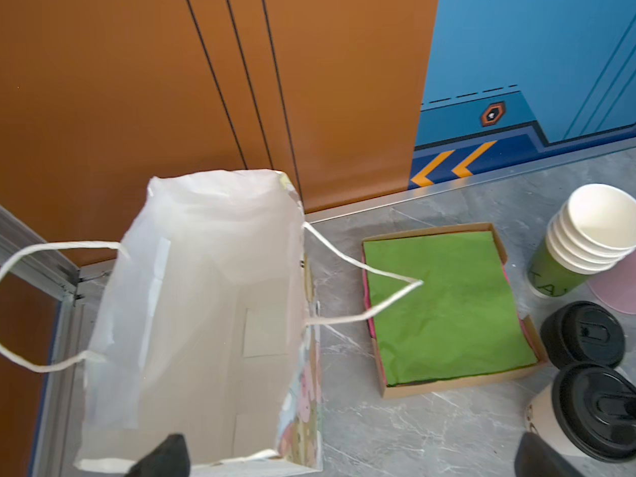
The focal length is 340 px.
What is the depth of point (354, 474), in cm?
40.9
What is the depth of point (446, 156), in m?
0.616
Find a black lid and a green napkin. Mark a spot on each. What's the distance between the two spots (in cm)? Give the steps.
Black lid: pixel (602, 409), depth ≈ 32.8 cm
Green napkin: pixel (451, 333), depth ≈ 44.6 cm
Difference across the image ≈ 12.1 cm
Depth difference = 44.6 - 32.8 = 11.8 cm
Distance = √(difference across the image² + depth difference²) = √(12.1² + 11.8²) = 16.9 cm
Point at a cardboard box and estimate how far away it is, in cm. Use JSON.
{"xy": [403, 390], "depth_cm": 41.5}
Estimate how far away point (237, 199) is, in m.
0.312
